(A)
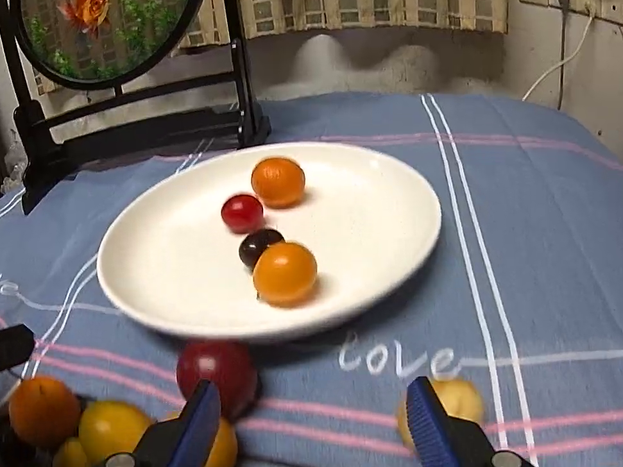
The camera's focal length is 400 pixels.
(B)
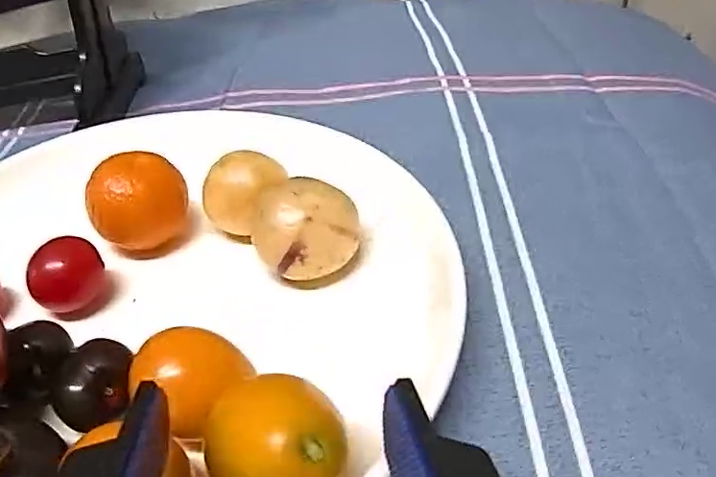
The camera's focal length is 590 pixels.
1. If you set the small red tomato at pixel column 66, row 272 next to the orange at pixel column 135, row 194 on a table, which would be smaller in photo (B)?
the small red tomato
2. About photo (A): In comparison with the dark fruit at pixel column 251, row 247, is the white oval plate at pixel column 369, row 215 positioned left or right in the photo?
right
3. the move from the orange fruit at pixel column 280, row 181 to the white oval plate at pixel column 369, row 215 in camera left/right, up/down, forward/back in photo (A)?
right by 71mm; down by 31mm; back by 11mm
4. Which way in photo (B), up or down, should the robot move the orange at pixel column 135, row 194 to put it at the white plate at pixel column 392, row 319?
down
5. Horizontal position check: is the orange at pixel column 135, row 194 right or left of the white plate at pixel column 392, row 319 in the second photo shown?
left
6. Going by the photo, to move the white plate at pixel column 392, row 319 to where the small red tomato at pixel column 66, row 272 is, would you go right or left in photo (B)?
left
